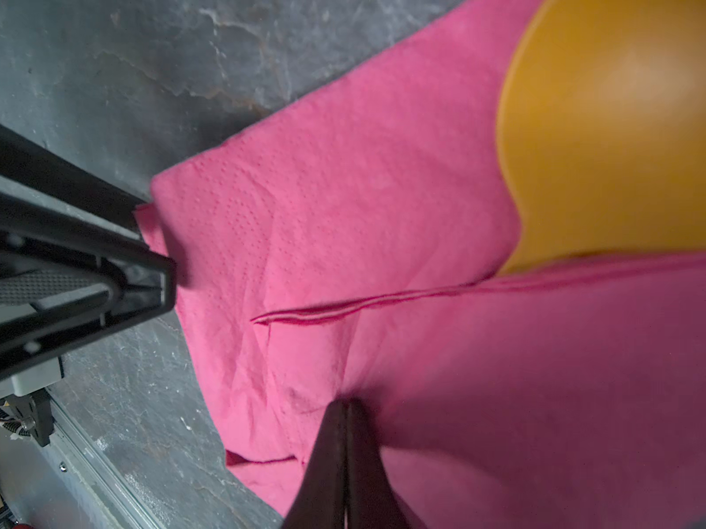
Is the surface at (323, 208) in excess of 20 cm from the lens? (Y/N) N
Looking at this photo, what's the depth of the surface at (417, 84)? Approximately 6.2 cm.
Out of the surface at (124, 434) and the surface at (403, 398), which one is the farther away? Probably the surface at (124, 434).
Which object lies further away from the lens, the surface at (99, 416) or the surface at (351, 259)? The surface at (99, 416), it's more distant.
Judging from the image, how far is the surface at (351, 259) from the surface at (417, 84)? That's roughly 4.1 cm.
how far apart the surface at (403, 398) and the surface at (504, 180) Roughly 5.6 cm in a straight line.
